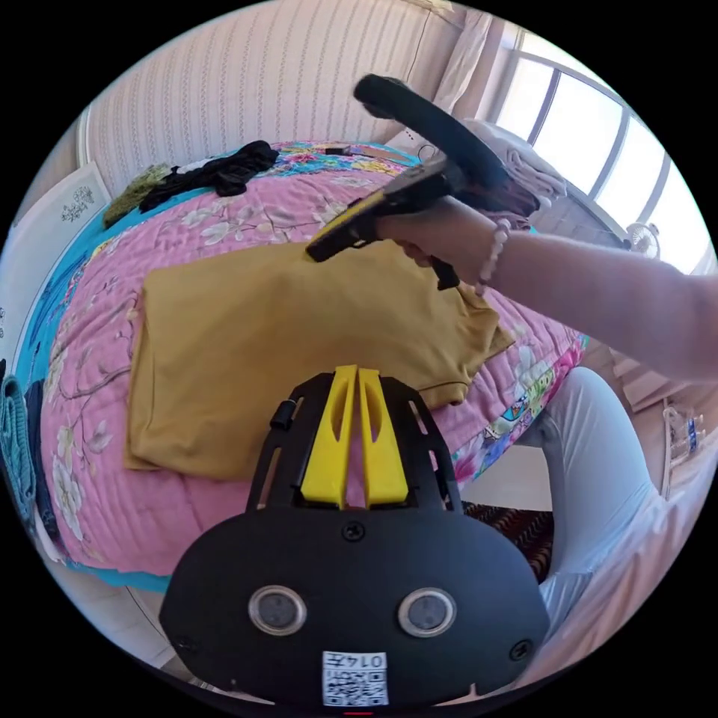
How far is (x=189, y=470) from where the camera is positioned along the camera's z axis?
0.130m

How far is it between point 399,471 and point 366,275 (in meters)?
0.253

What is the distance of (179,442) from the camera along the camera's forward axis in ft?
0.450

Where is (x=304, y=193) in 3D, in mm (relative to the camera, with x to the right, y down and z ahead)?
(-138, -408, 389)

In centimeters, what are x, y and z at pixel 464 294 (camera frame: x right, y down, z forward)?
(14.5, -10.0, 26.6)

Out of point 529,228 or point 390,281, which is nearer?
point 390,281

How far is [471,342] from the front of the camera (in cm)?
23.9

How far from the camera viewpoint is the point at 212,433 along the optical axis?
0.150 metres

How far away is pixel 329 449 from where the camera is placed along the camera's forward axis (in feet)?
0.241

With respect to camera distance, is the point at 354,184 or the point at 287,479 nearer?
the point at 287,479

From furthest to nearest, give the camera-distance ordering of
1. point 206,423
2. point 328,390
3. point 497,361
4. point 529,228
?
point 529,228 → point 497,361 → point 206,423 → point 328,390

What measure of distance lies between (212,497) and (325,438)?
0.485ft

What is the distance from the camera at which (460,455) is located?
0.201m

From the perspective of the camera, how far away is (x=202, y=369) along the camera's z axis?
0.172m

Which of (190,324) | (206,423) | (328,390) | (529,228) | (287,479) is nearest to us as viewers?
(287,479)

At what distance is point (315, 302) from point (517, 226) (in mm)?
643

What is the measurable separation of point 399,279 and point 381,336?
4.06 inches

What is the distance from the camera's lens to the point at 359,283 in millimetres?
258

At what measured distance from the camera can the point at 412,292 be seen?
262 millimetres

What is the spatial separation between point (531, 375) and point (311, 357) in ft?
1.024

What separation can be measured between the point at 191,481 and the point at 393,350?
232 mm

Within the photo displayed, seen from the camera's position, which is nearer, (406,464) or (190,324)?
(406,464)

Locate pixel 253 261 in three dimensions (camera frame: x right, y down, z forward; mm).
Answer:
(-155, -148, 255)
